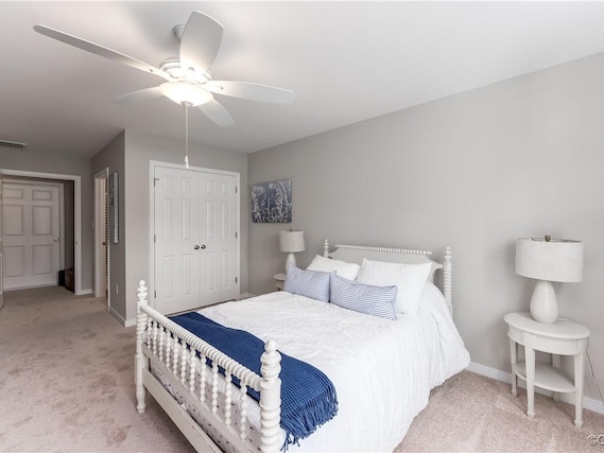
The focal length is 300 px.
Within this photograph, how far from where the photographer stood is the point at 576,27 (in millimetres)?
1724

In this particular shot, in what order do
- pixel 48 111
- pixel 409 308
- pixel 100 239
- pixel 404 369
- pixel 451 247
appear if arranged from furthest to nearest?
pixel 100 239 → pixel 48 111 → pixel 451 247 → pixel 409 308 → pixel 404 369

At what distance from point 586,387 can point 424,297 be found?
123cm

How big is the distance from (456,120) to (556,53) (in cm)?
78

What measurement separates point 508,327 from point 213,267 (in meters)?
3.80

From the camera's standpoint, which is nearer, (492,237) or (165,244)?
(492,237)

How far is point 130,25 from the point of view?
1770 millimetres

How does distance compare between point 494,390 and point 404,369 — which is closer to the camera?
point 404,369

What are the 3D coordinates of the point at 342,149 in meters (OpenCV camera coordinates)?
(0.48, -0.92, 3.57)

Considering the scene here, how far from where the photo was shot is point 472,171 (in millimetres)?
2560

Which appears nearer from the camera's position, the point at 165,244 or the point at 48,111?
the point at 48,111

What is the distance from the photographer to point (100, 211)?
5.34 metres

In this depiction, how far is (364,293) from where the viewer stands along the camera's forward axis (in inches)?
90.7

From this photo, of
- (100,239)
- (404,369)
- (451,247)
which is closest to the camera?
(404,369)

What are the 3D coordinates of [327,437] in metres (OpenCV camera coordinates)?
(0.11, 0.91, 1.30)

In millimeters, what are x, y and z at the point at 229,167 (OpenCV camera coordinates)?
(-1122, -933, 4794)

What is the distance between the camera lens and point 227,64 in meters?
2.18

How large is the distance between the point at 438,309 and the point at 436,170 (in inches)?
49.8

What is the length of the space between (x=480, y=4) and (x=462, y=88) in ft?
3.52

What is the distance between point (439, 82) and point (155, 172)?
3.46 metres

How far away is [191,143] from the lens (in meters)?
4.36

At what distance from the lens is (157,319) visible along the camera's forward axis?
1.92 metres

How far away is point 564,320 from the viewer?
209 cm
